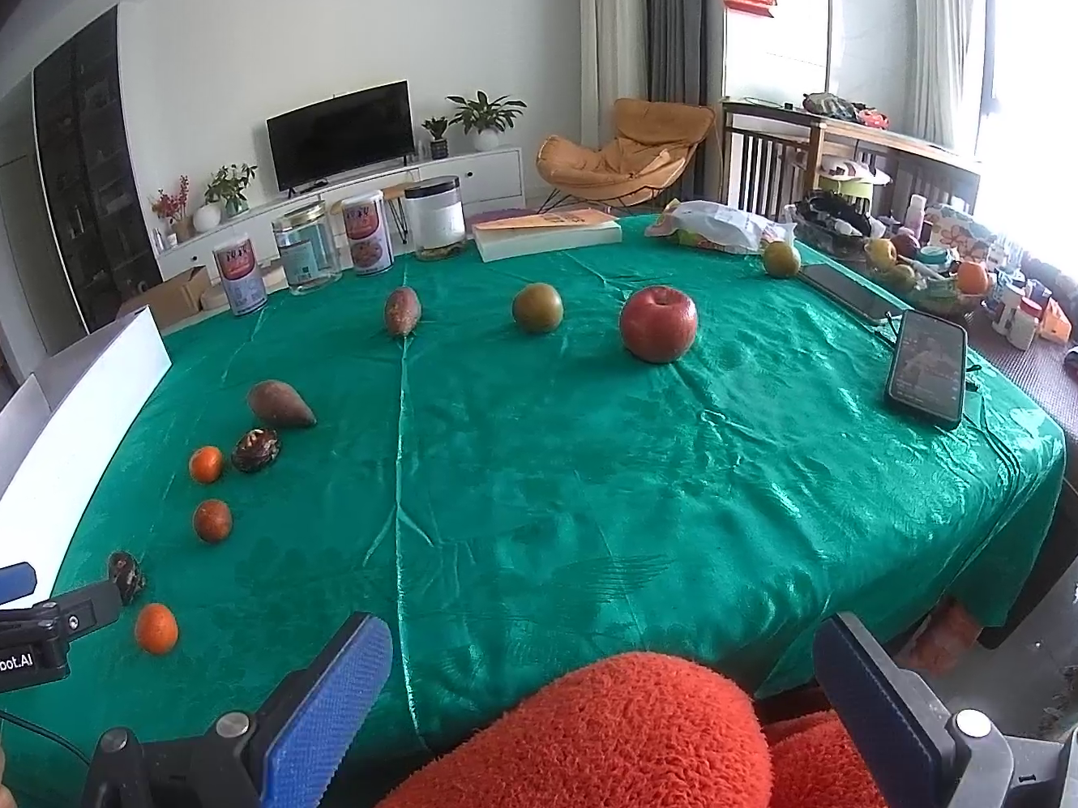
- Suppose a camera move to centre the phone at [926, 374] is too large. Which side of centre will the phone end up on, left or right?
= left
- If the arm adds an item to the left end of the row formed by the television and the phone, which one does it go next to, the television or the phone?
= the television
- If a grayscale depth render shows close things white and distant things black, which would be whiter, the red apple or the television?
= the red apple
- Pulled directly away from the camera, would the television lead the way ahead of the phone?
= yes
- Would 'it's to the right of the red apple' be a correct hint for locating the television in this photo?
= no
- If this photo were flipped upside down, would the television appear above the red apple?
= no
